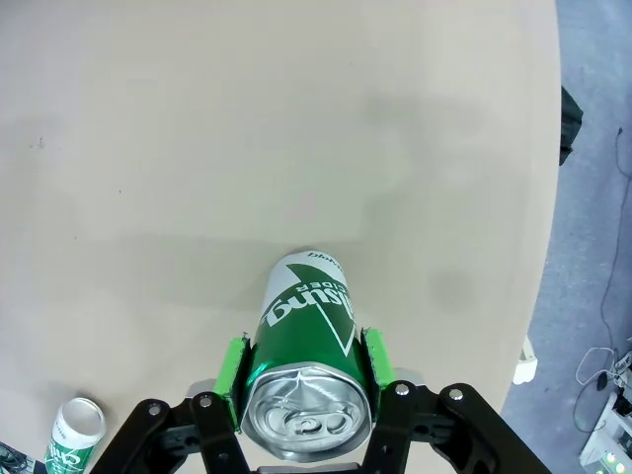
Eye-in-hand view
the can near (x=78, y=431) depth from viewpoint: 9.6 inches
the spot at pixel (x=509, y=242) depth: 9.5 inches
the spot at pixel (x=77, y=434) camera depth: 9.4 inches
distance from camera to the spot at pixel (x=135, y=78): 8.4 inches
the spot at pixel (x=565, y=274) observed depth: 47.3 inches
